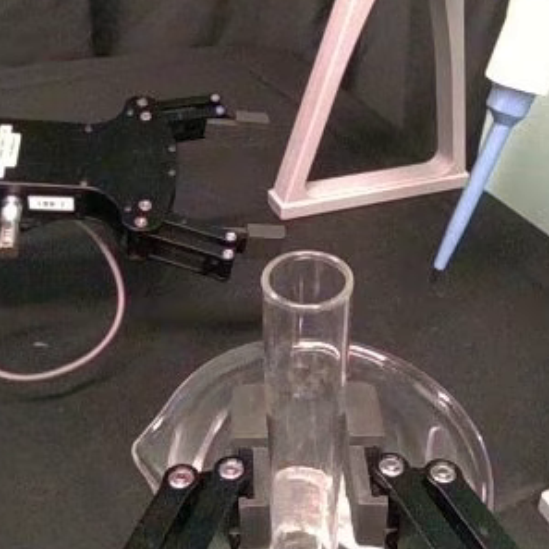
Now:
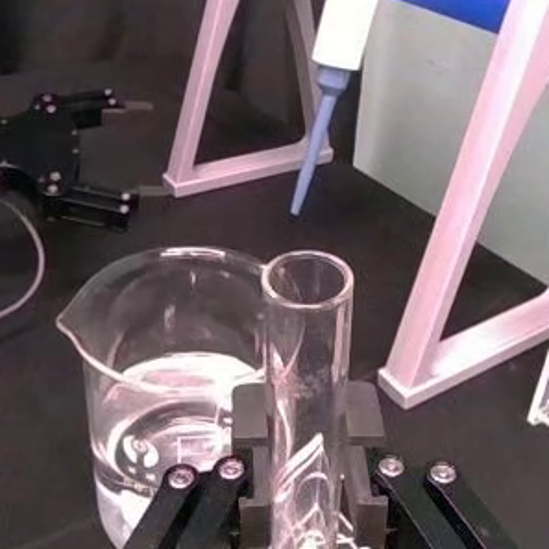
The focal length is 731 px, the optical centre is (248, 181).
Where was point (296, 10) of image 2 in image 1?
[445, 4]
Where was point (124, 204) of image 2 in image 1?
[228, 247]
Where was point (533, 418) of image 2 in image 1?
out of view
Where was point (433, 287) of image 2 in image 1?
out of view
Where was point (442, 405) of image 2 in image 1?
out of view
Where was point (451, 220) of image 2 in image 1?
out of view
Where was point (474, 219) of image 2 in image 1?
out of view
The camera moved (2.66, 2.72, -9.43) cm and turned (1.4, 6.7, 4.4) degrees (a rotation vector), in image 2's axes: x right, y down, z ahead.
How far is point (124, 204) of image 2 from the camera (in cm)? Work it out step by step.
In image 1: (228, 247)
Lens distortion: small
With the camera's turn undone = (228, 247) rotated by (-1.4, -6.7, -4.4) degrees = (148, 270)
Disparity in y = 270 - 204 = 66 px
Pixels from centre = 270 - 181 = 89 px
Depth = (focal length * move down - pixels from centre * move ahead) / disparity = (731 * 2.72 - 89 * (-9.43)) / 66 = (1988.32 - (-839.27)) / 66 = 2827.59 / 66 = 42.8 cm
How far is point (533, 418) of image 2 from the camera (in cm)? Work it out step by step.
In image 1: out of view, so can't triangulate
Depth ≈ 40.6 cm
